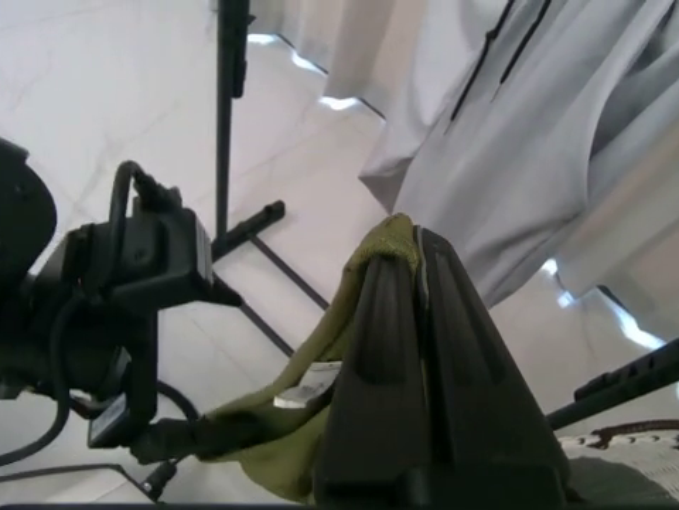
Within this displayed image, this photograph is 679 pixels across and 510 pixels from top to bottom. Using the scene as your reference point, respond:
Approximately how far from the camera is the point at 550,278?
4.246 ft

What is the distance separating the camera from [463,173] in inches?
15.45

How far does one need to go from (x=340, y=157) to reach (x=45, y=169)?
0.750 metres

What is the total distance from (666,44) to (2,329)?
36.8 cm

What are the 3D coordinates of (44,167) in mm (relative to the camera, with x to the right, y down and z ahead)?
(-706, -209, 1139)

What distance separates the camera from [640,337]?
1217mm

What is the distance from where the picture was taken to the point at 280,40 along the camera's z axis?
160.5cm

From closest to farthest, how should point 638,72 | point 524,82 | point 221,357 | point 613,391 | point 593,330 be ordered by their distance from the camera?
point 638,72, point 524,82, point 613,391, point 221,357, point 593,330

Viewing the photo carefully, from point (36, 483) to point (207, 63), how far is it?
1.232 metres

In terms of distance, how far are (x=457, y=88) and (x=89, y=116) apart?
1129 mm

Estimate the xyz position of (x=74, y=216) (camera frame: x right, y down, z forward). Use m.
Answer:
(-0.606, -0.090, 1.085)

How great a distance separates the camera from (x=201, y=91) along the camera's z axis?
4.552 feet

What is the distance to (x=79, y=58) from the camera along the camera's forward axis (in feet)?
4.437

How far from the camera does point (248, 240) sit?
3.745 ft

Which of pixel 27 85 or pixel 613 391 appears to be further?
pixel 27 85

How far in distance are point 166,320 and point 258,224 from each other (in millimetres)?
311

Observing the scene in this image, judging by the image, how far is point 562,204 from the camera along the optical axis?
0.286 metres

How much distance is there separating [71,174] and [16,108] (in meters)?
0.269

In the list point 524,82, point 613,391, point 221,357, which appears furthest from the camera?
point 221,357

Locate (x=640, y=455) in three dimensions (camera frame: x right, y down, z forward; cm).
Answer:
(43.5, 29.0, 62.3)

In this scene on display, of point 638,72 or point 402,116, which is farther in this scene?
point 402,116

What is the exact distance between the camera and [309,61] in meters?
1.567
